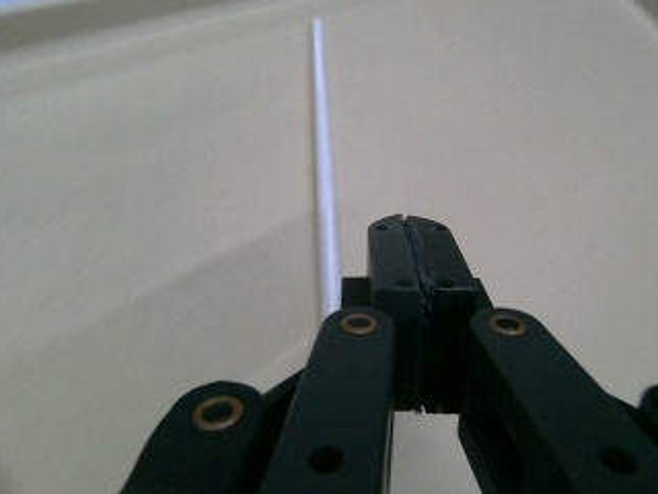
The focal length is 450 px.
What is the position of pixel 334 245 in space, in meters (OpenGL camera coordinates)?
(0.002, 0.000, -0.137)

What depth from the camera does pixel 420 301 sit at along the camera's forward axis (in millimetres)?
77

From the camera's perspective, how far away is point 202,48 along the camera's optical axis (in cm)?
15.3

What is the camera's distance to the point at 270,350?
119 millimetres

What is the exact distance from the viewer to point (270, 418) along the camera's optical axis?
6.2cm

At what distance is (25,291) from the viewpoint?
110 millimetres

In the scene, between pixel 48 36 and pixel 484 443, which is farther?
pixel 48 36

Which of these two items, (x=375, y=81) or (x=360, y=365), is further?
(x=375, y=81)

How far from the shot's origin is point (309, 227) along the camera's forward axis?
0.138 m

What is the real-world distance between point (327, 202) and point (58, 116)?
0.262 feet

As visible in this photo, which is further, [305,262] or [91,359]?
[305,262]

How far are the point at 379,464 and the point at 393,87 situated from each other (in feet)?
0.500

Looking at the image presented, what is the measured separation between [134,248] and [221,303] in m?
0.027

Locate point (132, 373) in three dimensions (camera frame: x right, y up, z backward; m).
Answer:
(-0.046, -0.030, -0.109)

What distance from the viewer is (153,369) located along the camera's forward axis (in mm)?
110

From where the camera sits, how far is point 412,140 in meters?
0.164

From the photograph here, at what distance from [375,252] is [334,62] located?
0.351 ft

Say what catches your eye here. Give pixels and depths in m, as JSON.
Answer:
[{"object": "beige tray", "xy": [562, 186], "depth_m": 0.177}]
